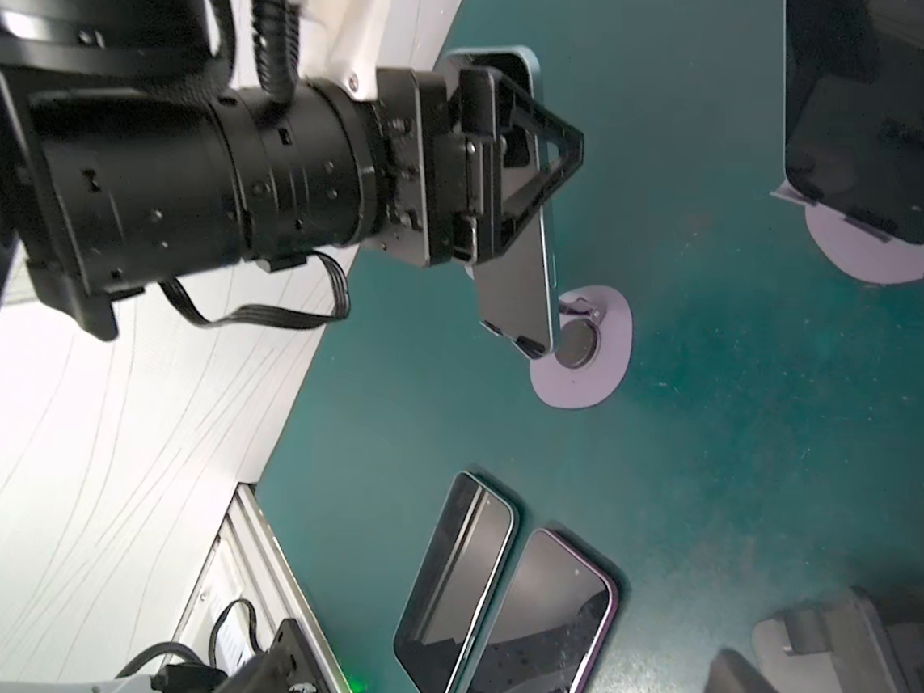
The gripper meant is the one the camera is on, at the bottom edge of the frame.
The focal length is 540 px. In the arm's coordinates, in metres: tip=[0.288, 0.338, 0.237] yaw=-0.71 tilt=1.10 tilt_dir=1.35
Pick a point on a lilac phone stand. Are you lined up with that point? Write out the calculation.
Lilac phone stand: at (593, 374)
Where the gripper would land if it went straight down: (800, 660)
Offset right in the picture ≈ -0.100 m
Offset up in the picture ≈ 0.159 m
Picture right, in the arm's axes = (cos(yaw), sin(yaw)) = (cos(-0.71), sin(-0.71)) = (0.758, -0.652)
Picture up, in the arm's axes = (-sin(yaw), cos(yaw)) = (0.652, 0.758)
Move = offset right × picture right + offset up × picture up = -0.100 × (0.758, -0.652) + 0.159 × (0.652, 0.758) = (0.028, 0.186) m
Target = tip + move = (0.288, 0.338) + (0.028, 0.186) = (0.316, 0.524) m
Length of the move = √(0.028² + 0.186²) = 0.188 m
Lined up (within 0.02 m)? 0.188 ≥ 0.02, so no
